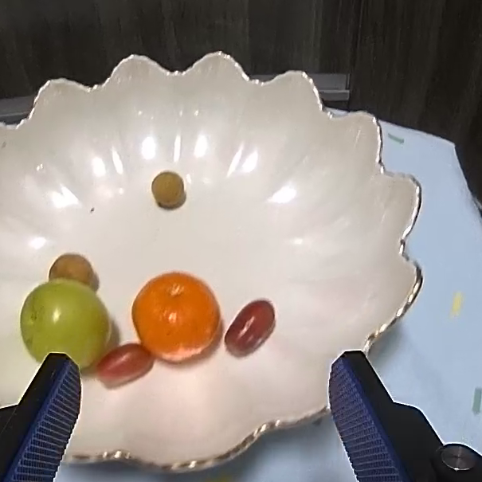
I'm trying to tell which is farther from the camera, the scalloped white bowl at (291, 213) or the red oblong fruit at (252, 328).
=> scalloped white bowl
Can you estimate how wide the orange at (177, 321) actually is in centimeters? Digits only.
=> 4.3
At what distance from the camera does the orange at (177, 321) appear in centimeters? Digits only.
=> 23.8
